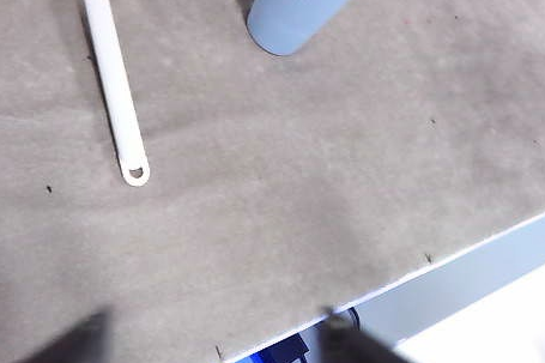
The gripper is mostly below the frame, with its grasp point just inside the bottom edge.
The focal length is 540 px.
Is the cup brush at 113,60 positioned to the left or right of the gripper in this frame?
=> left
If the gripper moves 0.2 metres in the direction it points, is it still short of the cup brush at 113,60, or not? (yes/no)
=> yes
